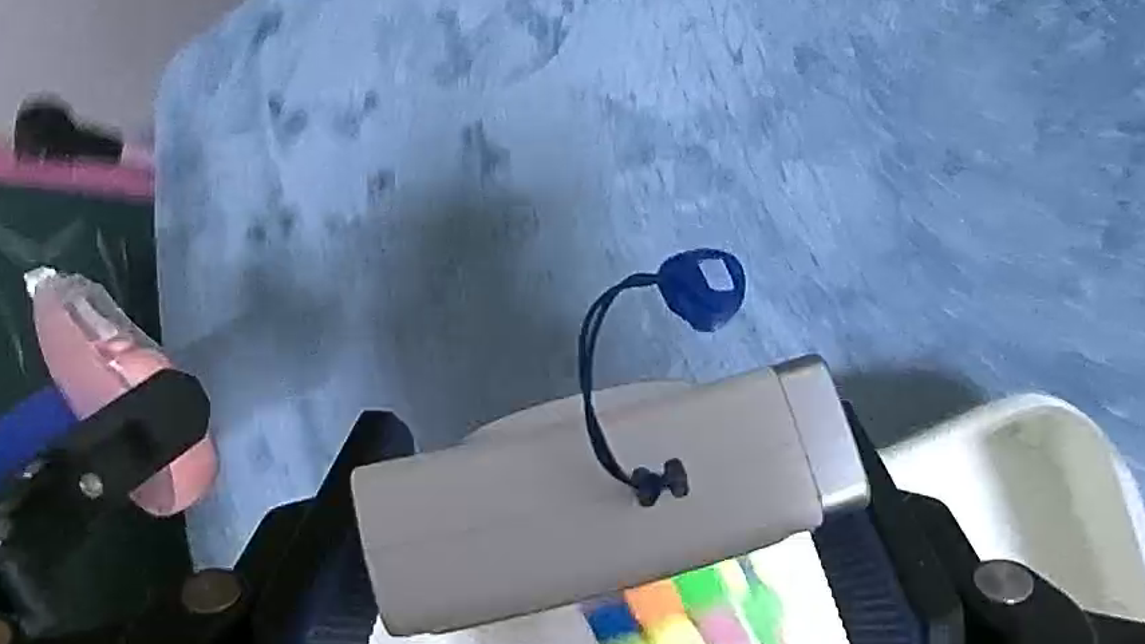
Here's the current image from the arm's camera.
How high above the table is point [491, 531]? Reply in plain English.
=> It's 247 mm up.
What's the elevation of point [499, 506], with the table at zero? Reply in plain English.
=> It's 246 mm up.
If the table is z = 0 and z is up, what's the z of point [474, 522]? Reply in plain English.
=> Its height is 247 mm.
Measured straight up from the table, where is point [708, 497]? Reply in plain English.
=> It's 237 mm up.
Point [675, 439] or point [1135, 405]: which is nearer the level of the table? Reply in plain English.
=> Point [1135, 405] is lower.
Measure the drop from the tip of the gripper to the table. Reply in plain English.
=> The drop is 203 mm.
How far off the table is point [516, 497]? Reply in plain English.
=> Its height is 245 mm.
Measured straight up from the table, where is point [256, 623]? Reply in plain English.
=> Its height is 266 mm.
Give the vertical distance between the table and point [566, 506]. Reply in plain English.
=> Its height is 243 mm.
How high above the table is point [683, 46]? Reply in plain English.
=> It's 0 mm up.
